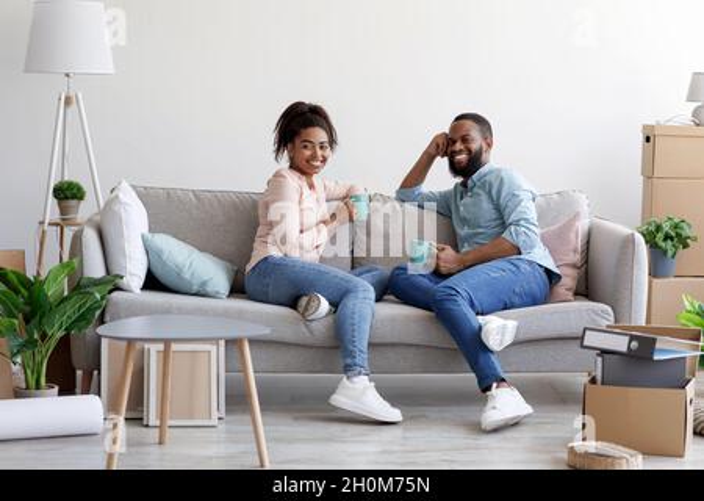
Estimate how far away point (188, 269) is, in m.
4.91
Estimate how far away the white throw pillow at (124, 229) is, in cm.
482.0
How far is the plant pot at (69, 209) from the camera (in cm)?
596.5
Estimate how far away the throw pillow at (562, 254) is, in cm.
508.6
